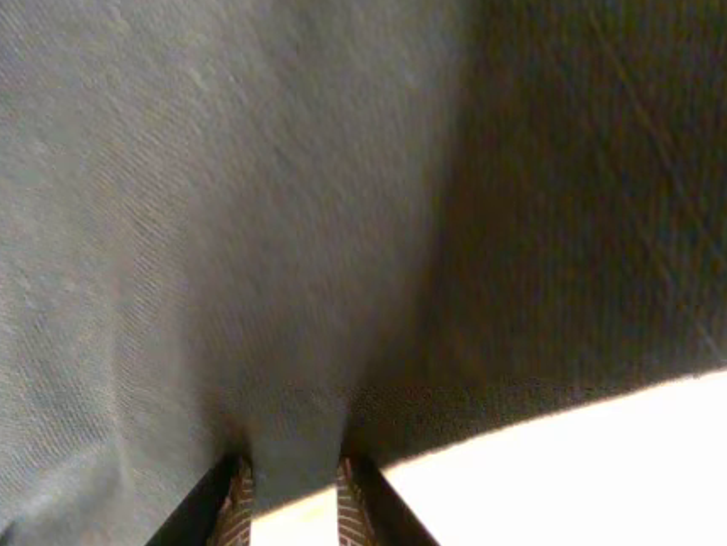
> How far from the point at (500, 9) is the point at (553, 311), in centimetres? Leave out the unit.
3.9
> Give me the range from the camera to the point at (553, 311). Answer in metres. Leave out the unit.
0.079
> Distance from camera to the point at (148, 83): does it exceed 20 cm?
no
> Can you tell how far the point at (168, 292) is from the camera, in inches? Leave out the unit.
3.4
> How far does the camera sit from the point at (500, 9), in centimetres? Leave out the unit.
6.4
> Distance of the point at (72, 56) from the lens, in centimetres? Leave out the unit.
7.2
